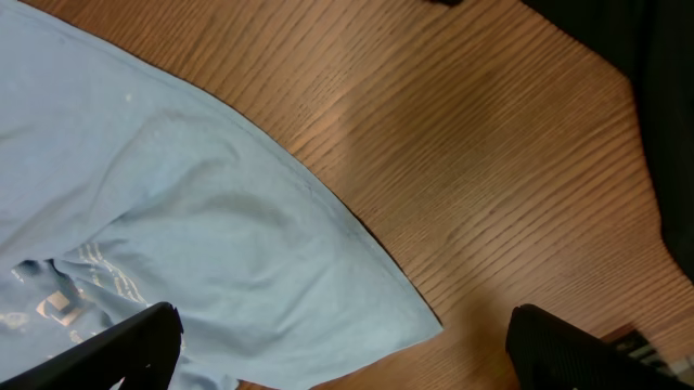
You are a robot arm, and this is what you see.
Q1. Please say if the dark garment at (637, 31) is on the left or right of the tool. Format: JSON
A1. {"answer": "right"}

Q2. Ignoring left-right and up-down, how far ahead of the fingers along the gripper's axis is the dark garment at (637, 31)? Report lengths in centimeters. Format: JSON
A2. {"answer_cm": 20.8}

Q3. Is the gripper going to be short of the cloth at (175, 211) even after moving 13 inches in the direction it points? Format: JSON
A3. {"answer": false}

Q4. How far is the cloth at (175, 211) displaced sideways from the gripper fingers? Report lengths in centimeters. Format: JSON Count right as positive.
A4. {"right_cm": -17.3}

